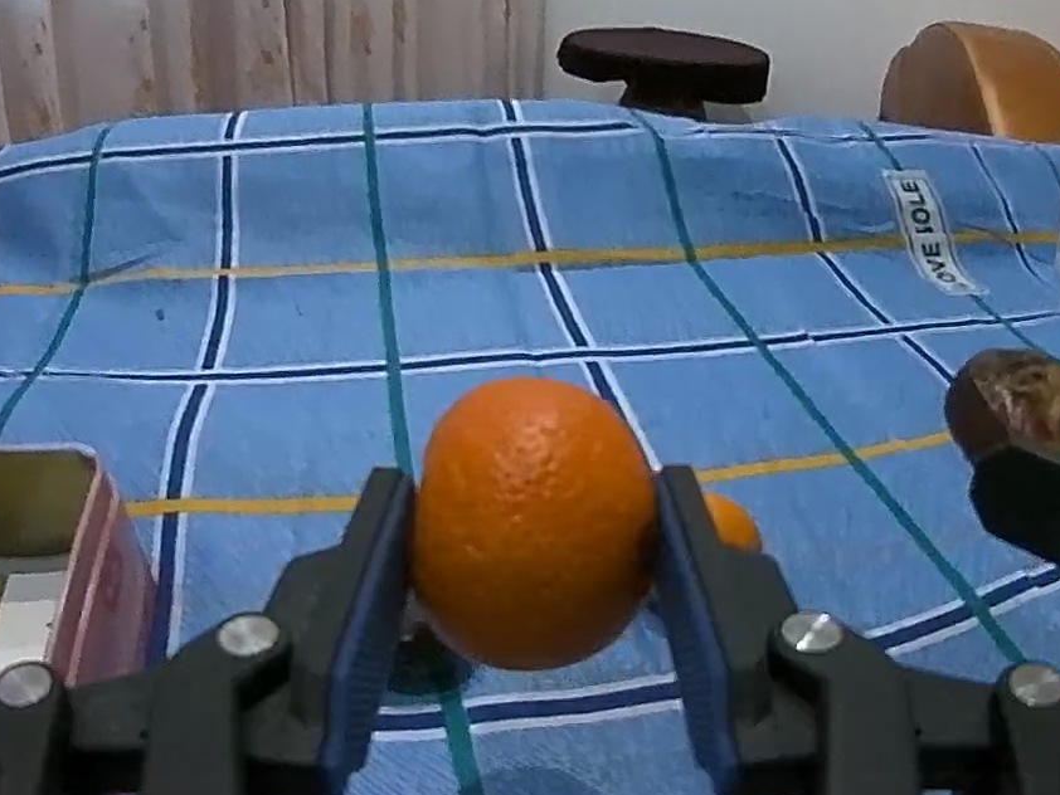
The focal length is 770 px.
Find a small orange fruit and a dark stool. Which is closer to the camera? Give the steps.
Small orange fruit: at (535, 515), depth: about 9.9 cm
Dark stool: at (675, 72), depth: about 196.6 cm
Comparison: 9.9 < 196.6
Closer: small orange fruit
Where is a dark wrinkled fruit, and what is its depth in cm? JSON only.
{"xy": [1003, 396], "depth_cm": 12.2}
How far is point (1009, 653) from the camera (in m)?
0.173
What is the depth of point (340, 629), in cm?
7.9
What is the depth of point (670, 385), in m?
0.294
